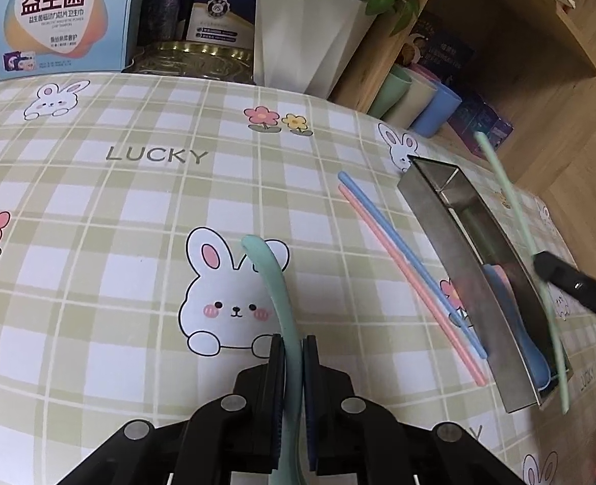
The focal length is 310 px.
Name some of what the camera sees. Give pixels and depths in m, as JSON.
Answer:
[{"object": "green-checked rabbit-print tablecloth", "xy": [91, 240], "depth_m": 0.181}, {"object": "long steel utensil tray", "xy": [463, 270], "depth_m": 0.262}, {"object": "white angular flower pot", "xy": [305, 35], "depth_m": 0.330}]

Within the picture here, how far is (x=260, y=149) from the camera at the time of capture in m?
0.300

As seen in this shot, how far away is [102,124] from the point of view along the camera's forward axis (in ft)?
0.836

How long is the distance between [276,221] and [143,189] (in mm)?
110

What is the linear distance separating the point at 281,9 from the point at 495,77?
1.985 feet

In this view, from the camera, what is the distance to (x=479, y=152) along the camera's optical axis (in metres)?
0.612

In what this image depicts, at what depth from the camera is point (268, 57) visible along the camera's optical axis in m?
0.375

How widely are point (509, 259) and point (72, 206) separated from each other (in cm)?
41.6

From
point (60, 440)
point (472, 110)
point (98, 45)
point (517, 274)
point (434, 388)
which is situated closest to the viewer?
point (60, 440)

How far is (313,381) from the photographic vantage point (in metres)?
0.084

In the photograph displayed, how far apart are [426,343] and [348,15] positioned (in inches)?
14.24

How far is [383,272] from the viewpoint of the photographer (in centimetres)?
25.2

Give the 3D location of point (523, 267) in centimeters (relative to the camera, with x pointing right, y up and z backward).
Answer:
(24.3, -2.2, -27.4)

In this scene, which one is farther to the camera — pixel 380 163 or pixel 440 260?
pixel 380 163

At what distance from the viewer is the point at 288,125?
349 mm

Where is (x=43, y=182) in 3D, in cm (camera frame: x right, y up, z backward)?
(-20.9, 5.4, -19.3)

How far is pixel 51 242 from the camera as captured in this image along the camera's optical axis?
168mm

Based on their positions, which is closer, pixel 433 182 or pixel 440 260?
pixel 440 260
